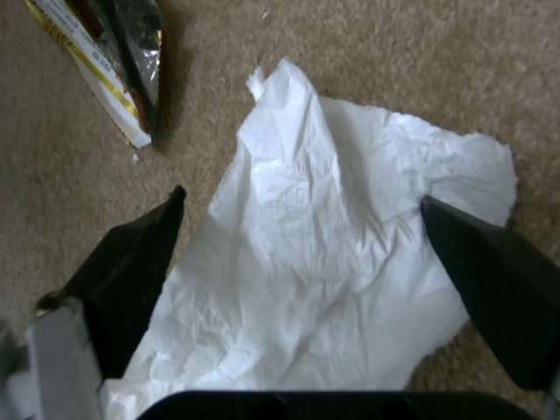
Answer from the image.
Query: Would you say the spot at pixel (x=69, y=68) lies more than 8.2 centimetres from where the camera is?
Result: Yes.
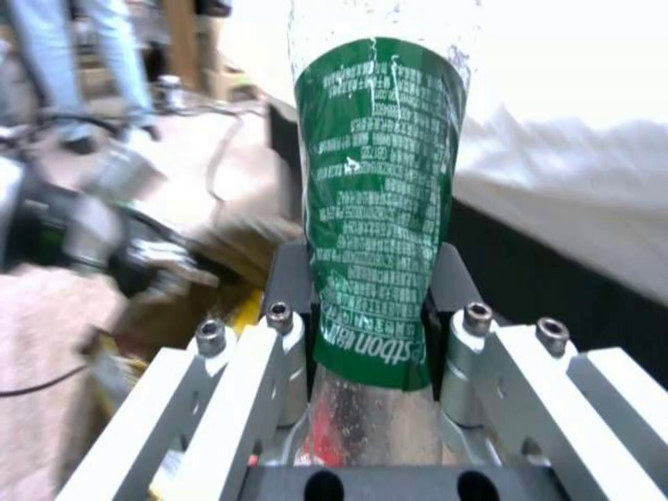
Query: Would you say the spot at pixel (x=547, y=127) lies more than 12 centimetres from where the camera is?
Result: Yes.
